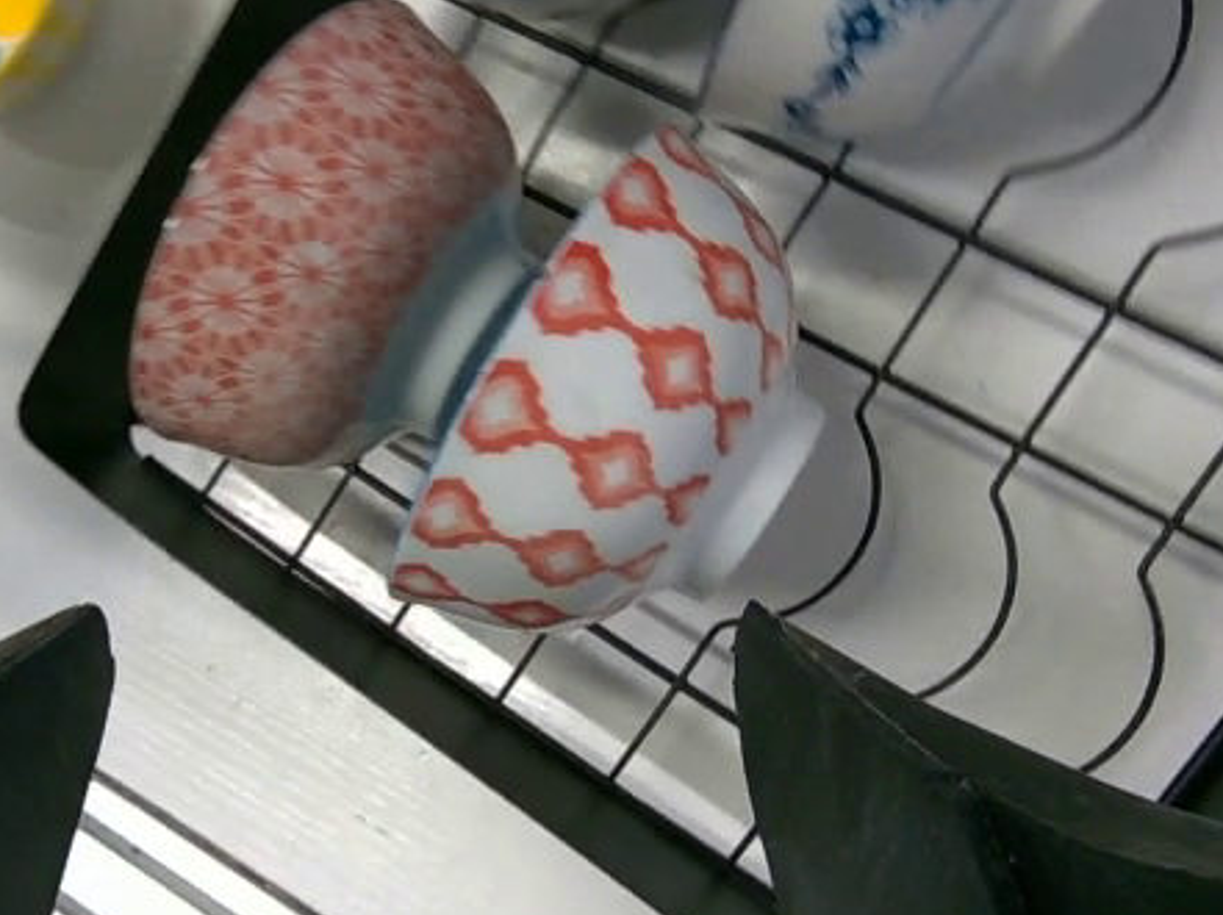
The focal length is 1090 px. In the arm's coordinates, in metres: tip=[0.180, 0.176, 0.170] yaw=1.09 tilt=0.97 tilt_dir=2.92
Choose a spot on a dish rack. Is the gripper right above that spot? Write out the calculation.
Dish rack: at (1052, 514)
Going straight down, the gripper lands at: (552, 612)
Offset right in the image ~ 0.098 m
Offset up in the image ~ 0.021 m
Image right, in the arm's axes = (cos(yaw), sin(yaw)) = (cos(1.09), sin(1.09)) = (0.462, 0.887)
Image up, in the arm's axes = (-sin(yaw), cos(yaw)) = (-0.887, 0.462)
Move = offset right * image right + offset up * image up = 0.098 * (0.462, 0.887) + 0.021 * (-0.887, 0.462) = (0.027, 0.097) m
Goal = tip + move = (0.180, 0.176) + (0.027, 0.097) = (0.207, 0.273) m
Length of the move = sqrt(0.027**2 + 0.097**2) = 0.101 m
Lined up (within 0.02 m)? 0.101 >= 0.02, so no
